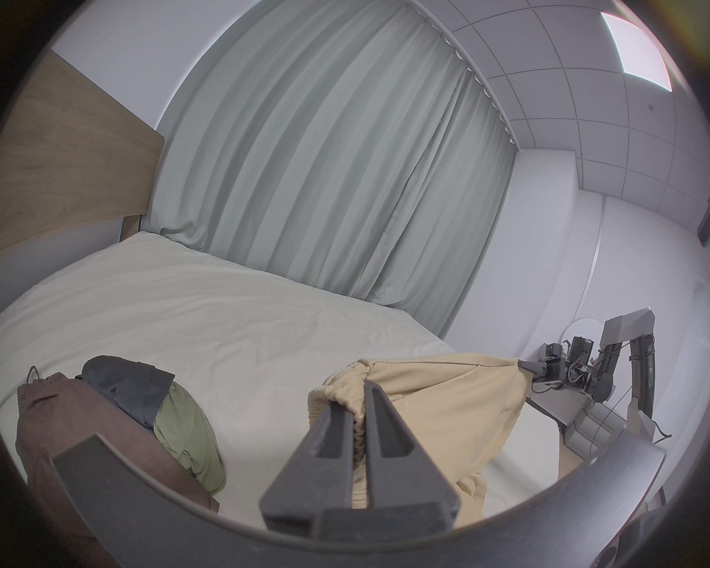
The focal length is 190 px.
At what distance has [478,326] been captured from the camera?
6.083 feet

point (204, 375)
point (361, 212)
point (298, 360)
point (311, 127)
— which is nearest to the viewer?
point (204, 375)

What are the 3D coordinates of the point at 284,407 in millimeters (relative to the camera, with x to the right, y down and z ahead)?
(-134, 236, 317)

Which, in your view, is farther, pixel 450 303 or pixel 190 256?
pixel 450 303

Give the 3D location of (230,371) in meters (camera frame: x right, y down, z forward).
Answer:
(-0.254, 0.178, 0.330)

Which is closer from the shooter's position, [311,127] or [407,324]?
[311,127]

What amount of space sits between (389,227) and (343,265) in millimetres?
420

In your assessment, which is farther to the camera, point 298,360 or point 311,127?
point 311,127

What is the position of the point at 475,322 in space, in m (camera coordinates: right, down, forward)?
(1.333, 0.417, 1.882)

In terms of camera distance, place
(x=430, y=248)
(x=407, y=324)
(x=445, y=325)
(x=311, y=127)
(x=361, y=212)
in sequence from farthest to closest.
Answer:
(x=445, y=325) > (x=430, y=248) > (x=407, y=324) > (x=361, y=212) > (x=311, y=127)

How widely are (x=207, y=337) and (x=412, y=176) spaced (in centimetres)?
146.8

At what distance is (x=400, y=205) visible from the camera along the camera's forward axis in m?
1.280

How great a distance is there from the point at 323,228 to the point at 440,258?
43.51 inches

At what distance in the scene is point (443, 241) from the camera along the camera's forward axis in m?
1.606

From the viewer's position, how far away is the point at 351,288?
1402mm

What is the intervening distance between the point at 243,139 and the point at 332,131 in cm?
49.8

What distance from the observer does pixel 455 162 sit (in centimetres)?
134.7

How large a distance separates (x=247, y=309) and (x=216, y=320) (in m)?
0.138

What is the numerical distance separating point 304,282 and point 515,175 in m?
2.761

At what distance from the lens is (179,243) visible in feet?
2.480

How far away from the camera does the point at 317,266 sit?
1.218 m

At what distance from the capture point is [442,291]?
1.835 metres

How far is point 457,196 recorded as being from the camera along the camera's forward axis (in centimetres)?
148.2
